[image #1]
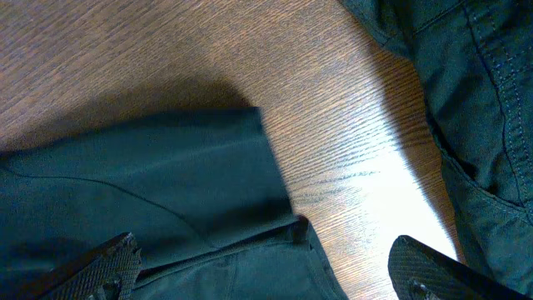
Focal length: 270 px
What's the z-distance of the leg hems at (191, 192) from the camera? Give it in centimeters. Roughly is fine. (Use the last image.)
~22 centimeters
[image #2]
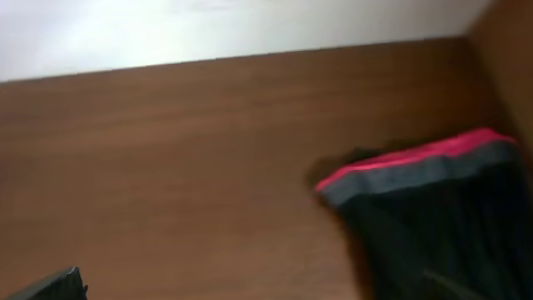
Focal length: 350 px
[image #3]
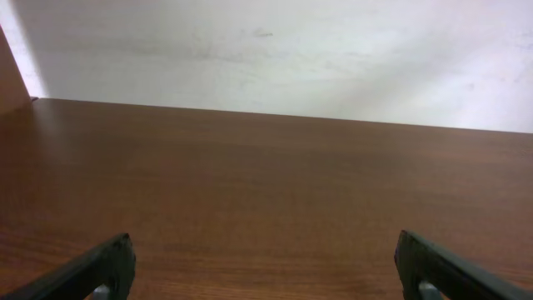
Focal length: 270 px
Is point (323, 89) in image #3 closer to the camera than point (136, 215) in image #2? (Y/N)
N
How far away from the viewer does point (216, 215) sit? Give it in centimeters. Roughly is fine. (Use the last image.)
~34 centimeters
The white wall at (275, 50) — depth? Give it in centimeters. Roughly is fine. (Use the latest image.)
~56 centimeters
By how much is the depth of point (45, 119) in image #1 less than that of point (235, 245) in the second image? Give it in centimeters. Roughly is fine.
29 centimeters
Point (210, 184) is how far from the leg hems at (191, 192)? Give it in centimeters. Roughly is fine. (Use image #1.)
~2 centimeters
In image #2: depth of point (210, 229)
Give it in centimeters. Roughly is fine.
~50 centimeters
